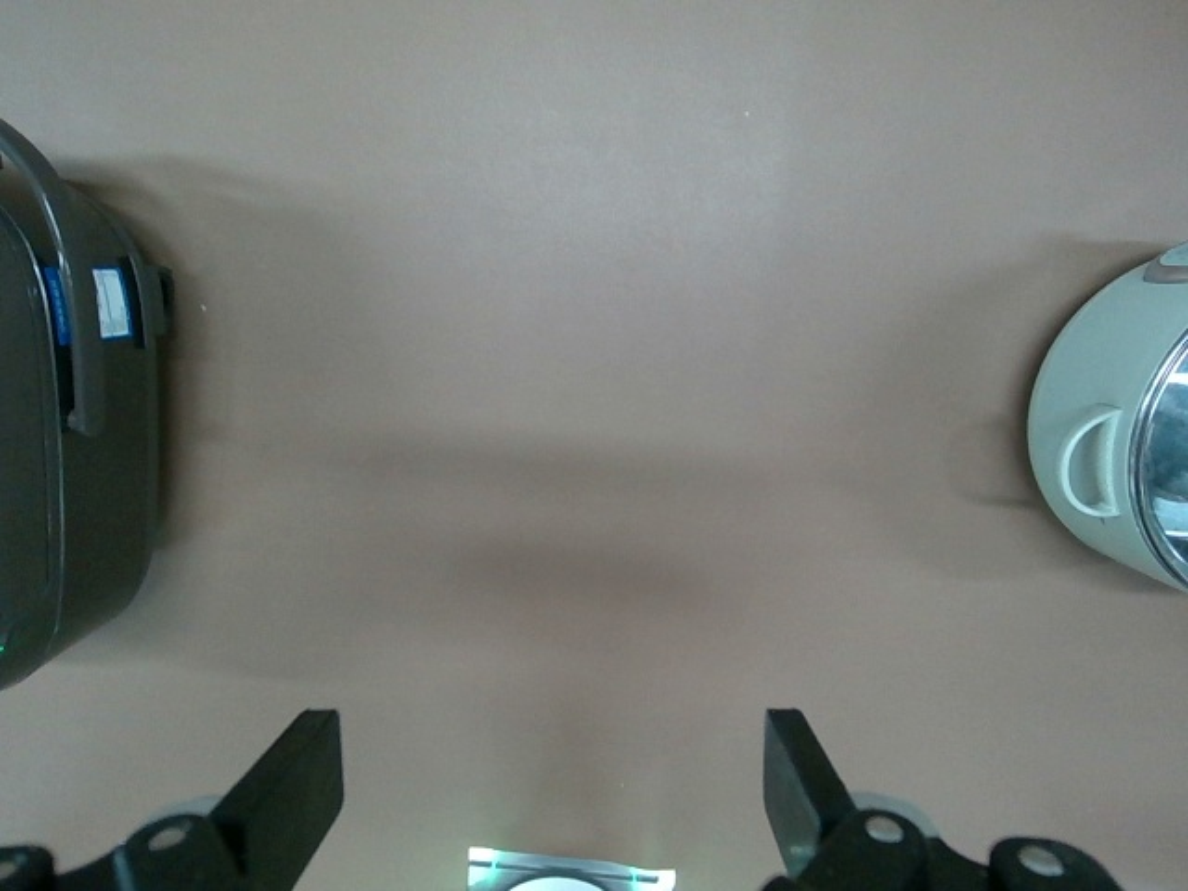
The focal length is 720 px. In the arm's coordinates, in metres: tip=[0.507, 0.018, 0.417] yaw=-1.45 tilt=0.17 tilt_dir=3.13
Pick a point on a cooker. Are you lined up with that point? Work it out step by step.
Cooker: at (65, 427)
Spot straight below the gripper: (597, 399)
Error right in the image ≈ -0.317 m
Error up in the image ≈ 0.015 m, ignoring height (the point only appears below the landing spot because of the viewpoint)
Image right, in the arm's axes = (cos(yaw), sin(yaw)) = (cos(-1.45), sin(-1.45)) = (0.121, -0.993)
Image up, in the arm's axes = (-sin(yaw), cos(yaw)) = (0.993, 0.121)
Move = error right * image right + error up * image up = -0.317 * (0.121, -0.993) + 0.015 * (0.993, 0.121) = (-0.023, 0.317) m
Goal = tip + move = (0.507, 0.018) + (-0.023, 0.317) = (0.484, 0.335) m
Length of the move = sqrt((-0.023)^2 + 0.317^2) = 0.318 m
Lined up (within 0.02 m)? 0.318 >= 0.02, so no
